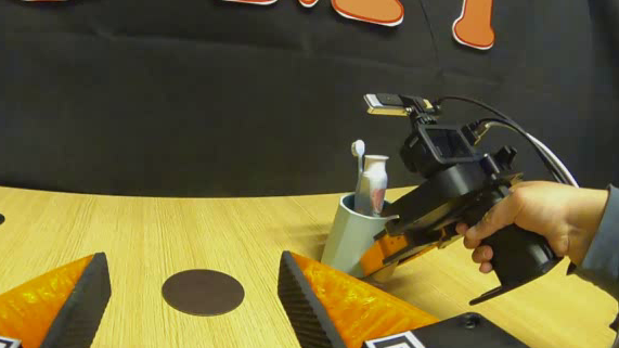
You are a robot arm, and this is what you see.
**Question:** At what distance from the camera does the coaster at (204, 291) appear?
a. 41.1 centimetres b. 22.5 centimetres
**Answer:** a

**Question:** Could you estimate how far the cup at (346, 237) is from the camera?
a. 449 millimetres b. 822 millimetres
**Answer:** a

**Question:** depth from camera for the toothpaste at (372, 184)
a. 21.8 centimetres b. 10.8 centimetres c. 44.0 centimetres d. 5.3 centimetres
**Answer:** c

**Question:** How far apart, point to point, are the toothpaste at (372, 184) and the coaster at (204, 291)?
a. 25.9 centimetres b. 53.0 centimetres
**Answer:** a

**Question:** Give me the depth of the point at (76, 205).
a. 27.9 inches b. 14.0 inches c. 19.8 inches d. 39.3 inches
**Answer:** c

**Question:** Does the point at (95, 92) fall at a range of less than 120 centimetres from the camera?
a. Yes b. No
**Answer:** a

